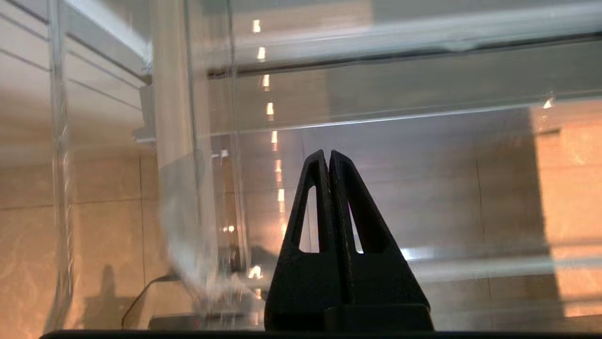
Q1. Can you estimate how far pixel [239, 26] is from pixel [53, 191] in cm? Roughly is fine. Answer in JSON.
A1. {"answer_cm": 126}

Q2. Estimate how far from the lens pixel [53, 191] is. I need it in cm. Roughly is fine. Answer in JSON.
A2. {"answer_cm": 116}

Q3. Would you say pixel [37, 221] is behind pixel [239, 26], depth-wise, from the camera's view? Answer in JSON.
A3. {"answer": true}

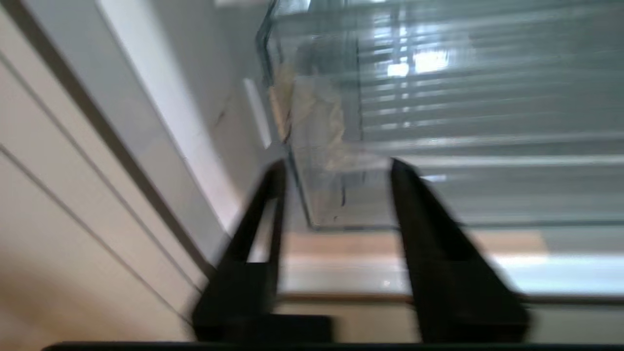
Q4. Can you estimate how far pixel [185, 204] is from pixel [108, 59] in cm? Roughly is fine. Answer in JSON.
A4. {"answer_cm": 10}

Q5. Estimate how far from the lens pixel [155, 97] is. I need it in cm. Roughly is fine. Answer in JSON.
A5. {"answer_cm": 15}

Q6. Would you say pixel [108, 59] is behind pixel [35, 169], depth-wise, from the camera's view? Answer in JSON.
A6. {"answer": false}

